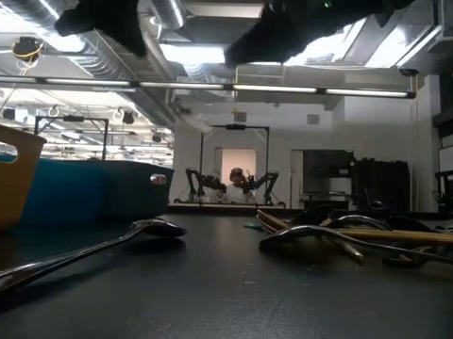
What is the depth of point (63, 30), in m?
0.42
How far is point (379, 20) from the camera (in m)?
0.40
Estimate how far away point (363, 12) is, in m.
0.38
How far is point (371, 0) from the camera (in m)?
0.37
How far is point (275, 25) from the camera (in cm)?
34.9
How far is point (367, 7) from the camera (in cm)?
37.8
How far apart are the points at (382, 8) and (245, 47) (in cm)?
17.7
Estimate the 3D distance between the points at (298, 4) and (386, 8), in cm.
13.9
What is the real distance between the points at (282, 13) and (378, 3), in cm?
12.9
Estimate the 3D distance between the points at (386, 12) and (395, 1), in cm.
1.7
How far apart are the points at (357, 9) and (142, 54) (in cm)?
28.3
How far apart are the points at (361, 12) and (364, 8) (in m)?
0.005
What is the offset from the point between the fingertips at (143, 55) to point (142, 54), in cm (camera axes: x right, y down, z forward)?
0.0, 0.1, -0.7
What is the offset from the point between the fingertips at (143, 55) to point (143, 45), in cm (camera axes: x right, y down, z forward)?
0.2, -1.1, -0.5
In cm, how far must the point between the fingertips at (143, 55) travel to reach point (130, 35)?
3.1
